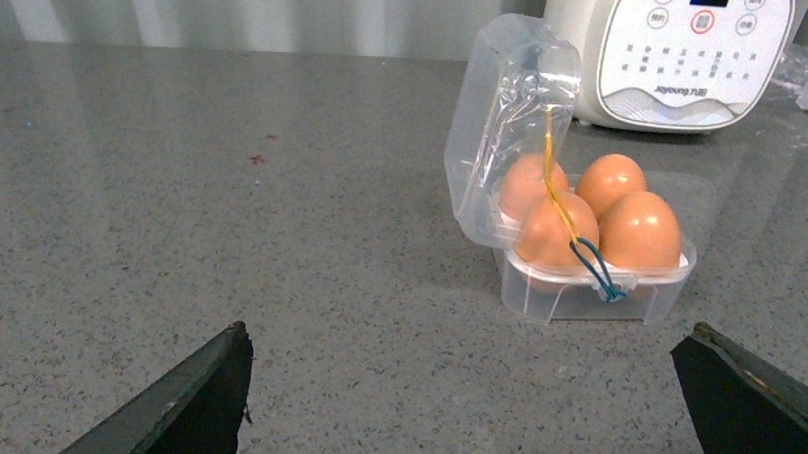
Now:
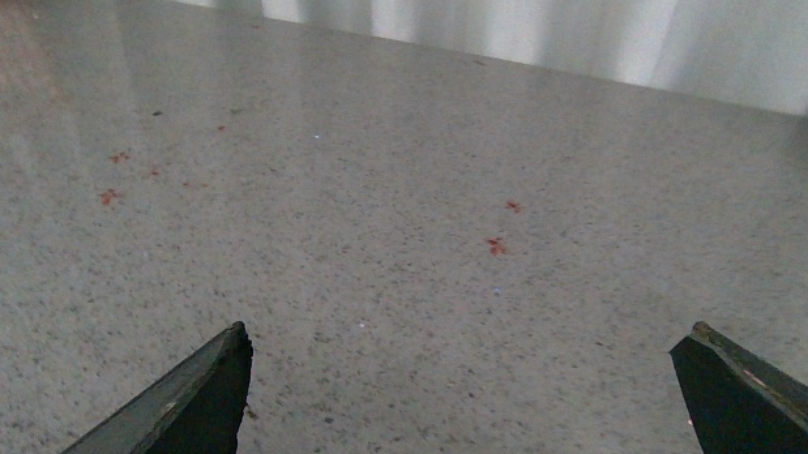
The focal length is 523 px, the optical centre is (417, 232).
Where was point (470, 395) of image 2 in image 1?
[233, 237]
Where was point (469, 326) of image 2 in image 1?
[233, 204]
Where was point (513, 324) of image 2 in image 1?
[267, 198]
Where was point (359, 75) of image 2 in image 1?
[136, 70]
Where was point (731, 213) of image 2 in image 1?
[433, 122]
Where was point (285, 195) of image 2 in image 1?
[71, 154]
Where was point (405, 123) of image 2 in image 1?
[181, 98]
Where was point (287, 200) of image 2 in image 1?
[74, 157]
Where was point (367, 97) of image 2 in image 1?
[144, 84]
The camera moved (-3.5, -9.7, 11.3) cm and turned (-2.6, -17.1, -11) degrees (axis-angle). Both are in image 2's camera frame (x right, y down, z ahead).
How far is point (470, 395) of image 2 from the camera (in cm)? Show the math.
In image 1: (233, 237)
Lens distortion: small
Without the rotation = (233, 237) rotated by (2.6, 17.1, 11) degrees = (400, 195)
Shift in y = 195 − 395 = -200 px
Pixels from centre = 195 − 232 = -37 px
Depth = (focal length × move down − pixels from centre × move ahead) / shift = (523 × (-9.7) − (-37) × 11.3) / (-200) = (-5073.1 − (-418.1)) / (-200) = -4655 / (-200) = 23.3 cm
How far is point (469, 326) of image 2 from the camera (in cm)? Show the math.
In image 1: (233, 204)
Lens distortion: small
Without the rotation = (233, 204) rotated by (2.6, 17.1, 11) degrees = (405, 164)
Shift in y = 164 − 326 = -162 px
Pixels from centre = 164 − 232 = -68 px
Depth = (focal length × move down − pixels from centre × move ahead) / shift = (523 × (-9.7) − (-68) × 11.3) / (-162) = (-5073.1 − (-768.4)) / (-162) = -4304.7 / (-162) = 26.6 cm
